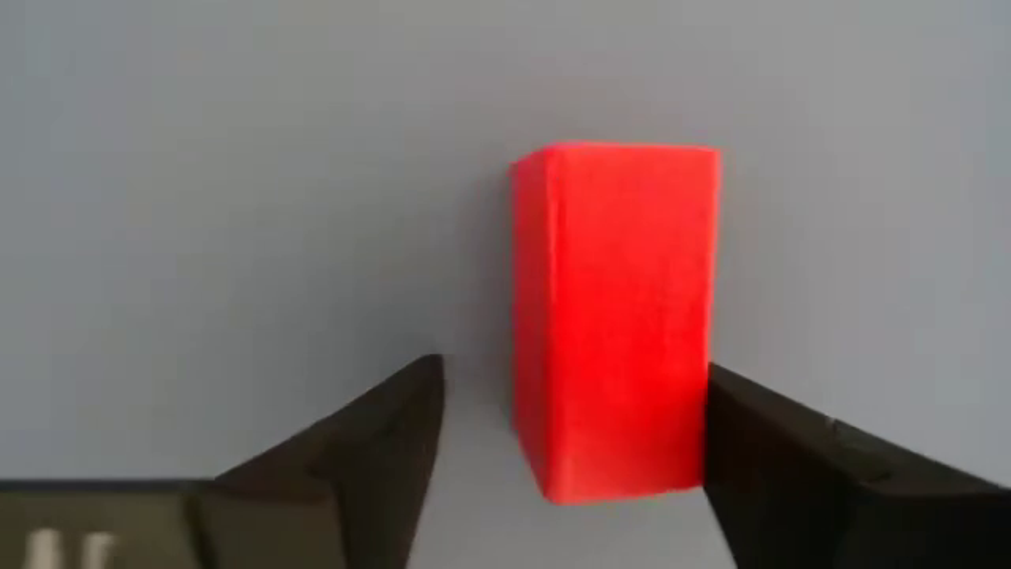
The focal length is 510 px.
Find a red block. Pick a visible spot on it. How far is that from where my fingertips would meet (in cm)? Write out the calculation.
Where the fingertips would meet: at (556, 374), depth ~ 10.9 cm
Red block: at (612, 199), depth ~ 7.5 cm
Ahead = object depth - fingertip depth = 7.5 - 10.9 = -3.4 cm
Right of the fingertips ~ 0.5 cm
Down from the fingertips ~ -3.1 cm
Straight-line distance = sqrt(ahead**2 + right**2 + down**2) = sqrt((-3.4)**2 + 0.5**2 + (-3.1)**2) = 4.6 cm
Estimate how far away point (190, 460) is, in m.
0.097
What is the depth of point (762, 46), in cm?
11.0
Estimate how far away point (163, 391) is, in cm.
9.4
